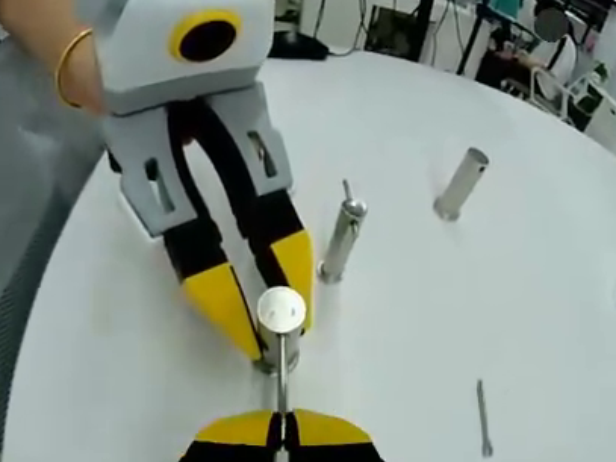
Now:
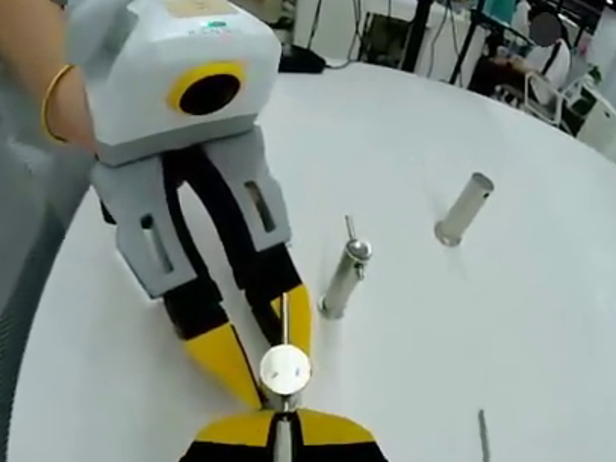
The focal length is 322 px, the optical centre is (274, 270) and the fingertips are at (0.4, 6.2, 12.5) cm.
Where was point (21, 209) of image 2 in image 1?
[29, 184]
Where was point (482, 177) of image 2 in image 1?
[476, 152]
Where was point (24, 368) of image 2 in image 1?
[26, 343]
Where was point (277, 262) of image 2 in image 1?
[279, 208]
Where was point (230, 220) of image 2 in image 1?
[233, 166]
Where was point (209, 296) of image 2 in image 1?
[209, 236]
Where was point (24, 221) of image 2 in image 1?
[31, 198]
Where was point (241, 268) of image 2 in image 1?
[243, 215]
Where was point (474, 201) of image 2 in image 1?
[470, 175]
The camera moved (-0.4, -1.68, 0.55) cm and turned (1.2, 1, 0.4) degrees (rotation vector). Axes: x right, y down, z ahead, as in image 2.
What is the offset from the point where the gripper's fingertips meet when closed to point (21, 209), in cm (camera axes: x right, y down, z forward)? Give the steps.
Match in image 1: (29, 184)
Lens distortion: too large to triangulate
Estimated depth ≈ 20.7 cm
Right of the camera ≈ -21.5 cm
Down from the camera ≈ -5.1 cm
From the fingertips = (right, down, depth) − fingertips = (-21.5, -5.1, 20.7) − (0.4, 6.2, 12.5) = (-21.9, -11.3, 8.2) cm
Between the fingers? no
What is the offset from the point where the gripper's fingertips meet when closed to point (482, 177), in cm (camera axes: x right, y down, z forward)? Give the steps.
Match in image 1: (476, 152)
Lens distortion: too large to triangulate
Estimated depth ≈ 19.0 cm
Right of the camera ≈ 15.0 cm
Down from the camera ≈ -6.7 cm
From the fingertips = (right, down, depth) − fingertips = (15.0, -6.7, 19.0) − (0.4, 6.2, 12.5) = (14.6, -12.9, 6.5) cm
Between the fingers? no
